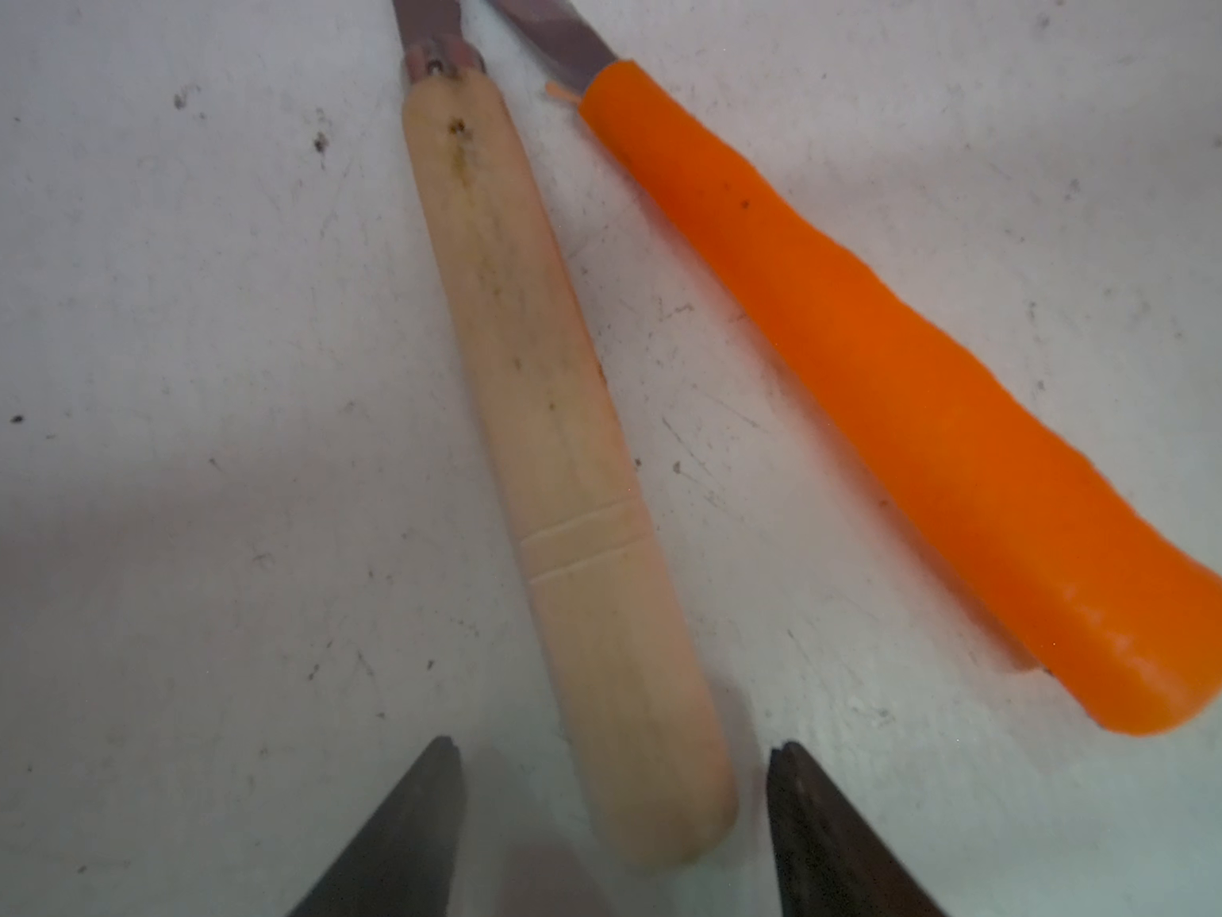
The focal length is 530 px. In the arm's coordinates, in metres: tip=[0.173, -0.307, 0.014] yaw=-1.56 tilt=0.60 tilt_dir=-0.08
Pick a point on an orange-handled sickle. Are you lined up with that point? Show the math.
Orange-handled sickle: at (1126, 617)
Spot straight below the gripper: (607, 756)
Gap right in the picture ≈ 0.080 m
Gap up in the picture ≈ 0.026 m
Picture right, in the arm's axes = (cos(yaw), sin(yaw)) = (cos(-1.56), sin(-1.56)) = (0.011, -1.000)
Picture up, in the arm's axes = (-sin(yaw), cos(yaw)) = (1.000, 0.011)
Move = gap right × picture right + gap up × picture up = 0.080 × (0.011, -1.000) + 0.026 × (1.000, 0.011) = (0.027, -0.080) m
New position = tip + move = (0.173, -0.307) + (0.027, -0.080) = (0.200, -0.387) m
Distance to move = √(0.027² + (-0.080)²) = 0.084 m
Lined up (within 0.02 m)? 0.084 ≥ 0.02, so no
